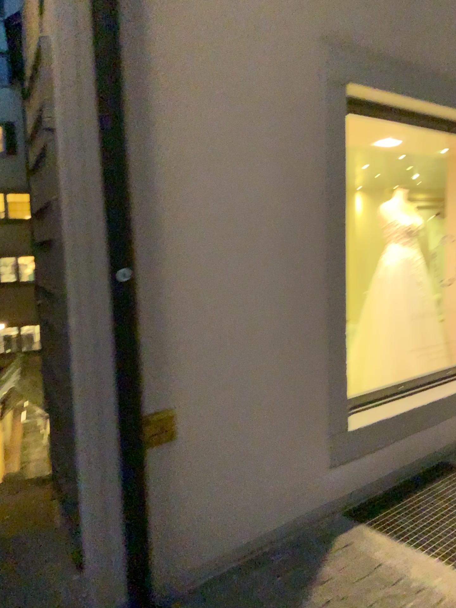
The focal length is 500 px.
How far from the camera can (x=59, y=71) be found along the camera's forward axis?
5.29ft

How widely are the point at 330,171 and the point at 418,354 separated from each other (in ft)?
7.09

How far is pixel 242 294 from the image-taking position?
6.77 ft

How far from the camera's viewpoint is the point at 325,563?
2.08m

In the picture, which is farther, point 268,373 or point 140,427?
point 268,373

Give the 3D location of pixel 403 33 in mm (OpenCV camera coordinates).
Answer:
(914, -1366, 2604)

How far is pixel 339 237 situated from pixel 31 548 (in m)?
1.99

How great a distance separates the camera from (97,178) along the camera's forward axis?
1651 mm

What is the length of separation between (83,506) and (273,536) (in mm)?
905

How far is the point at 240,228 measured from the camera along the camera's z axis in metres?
2.04

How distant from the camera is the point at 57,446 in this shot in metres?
2.55

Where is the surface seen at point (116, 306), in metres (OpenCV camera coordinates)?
(-0.38, 0.03, 1.73)

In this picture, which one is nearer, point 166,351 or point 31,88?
point 166,351

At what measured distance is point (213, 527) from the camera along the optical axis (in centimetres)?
204

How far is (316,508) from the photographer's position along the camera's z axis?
2.41m

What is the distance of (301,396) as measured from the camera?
7.54ft

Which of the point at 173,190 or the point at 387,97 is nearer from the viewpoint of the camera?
the point at 173,190

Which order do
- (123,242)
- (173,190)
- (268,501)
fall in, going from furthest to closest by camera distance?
(268,501) → (173,190) → (123,242)

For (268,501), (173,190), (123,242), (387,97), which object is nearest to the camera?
(123,242)

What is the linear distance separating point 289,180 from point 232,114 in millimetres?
389

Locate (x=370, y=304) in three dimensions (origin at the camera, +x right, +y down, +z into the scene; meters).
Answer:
(1.19, 0.06, 4.19)

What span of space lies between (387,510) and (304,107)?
1969mm

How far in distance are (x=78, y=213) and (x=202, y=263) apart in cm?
51
